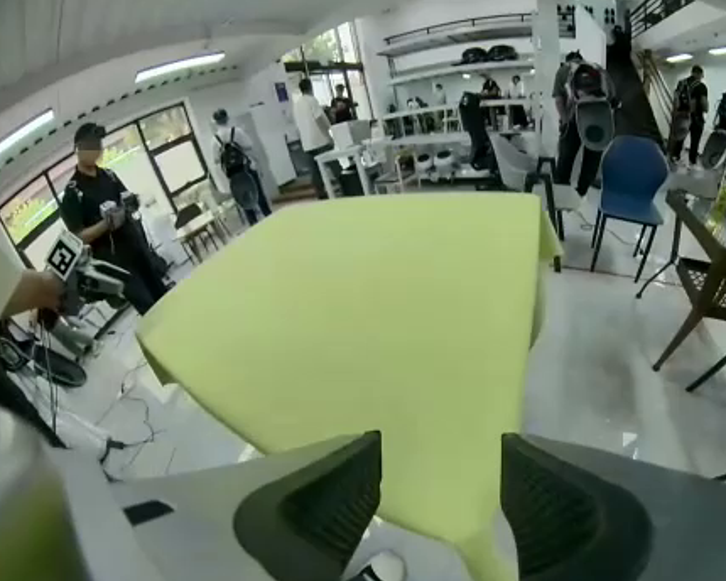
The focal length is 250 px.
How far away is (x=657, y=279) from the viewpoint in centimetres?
114.3

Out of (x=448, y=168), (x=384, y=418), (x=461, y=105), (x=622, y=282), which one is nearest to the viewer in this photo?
(x=384, y=418)

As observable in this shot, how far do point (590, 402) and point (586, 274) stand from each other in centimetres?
110.9

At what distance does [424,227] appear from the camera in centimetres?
53.9

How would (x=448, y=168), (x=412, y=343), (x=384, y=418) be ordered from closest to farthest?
(x=384, y=418), (x=412, y=343), (x=448, y=168)

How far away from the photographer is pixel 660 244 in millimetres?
1387

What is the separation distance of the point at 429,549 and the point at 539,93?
4.510 meters

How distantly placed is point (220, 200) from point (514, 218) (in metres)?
6.053

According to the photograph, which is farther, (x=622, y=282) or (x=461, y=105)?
(x=461, y=105)

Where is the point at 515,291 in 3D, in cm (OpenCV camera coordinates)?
(20.3, -0.1, 30.5)

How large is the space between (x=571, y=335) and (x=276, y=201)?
658.4cm

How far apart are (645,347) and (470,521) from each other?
166.4 centimetres

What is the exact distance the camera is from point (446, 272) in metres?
0.386

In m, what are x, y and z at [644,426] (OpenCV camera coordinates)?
(1.217, 0.616, 0.615)

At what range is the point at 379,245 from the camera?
525 mm

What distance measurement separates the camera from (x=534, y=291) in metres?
0.296

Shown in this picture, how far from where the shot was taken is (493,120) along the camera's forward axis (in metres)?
3.075

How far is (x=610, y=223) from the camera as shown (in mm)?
1863

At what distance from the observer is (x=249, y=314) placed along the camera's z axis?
47.6 centimetres

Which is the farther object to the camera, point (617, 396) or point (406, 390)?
point (617, 396)

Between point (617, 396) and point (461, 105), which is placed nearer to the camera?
point (617, 396)

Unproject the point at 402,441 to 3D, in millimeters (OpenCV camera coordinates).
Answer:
(30, 137, 210)

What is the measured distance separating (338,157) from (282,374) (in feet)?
11.426
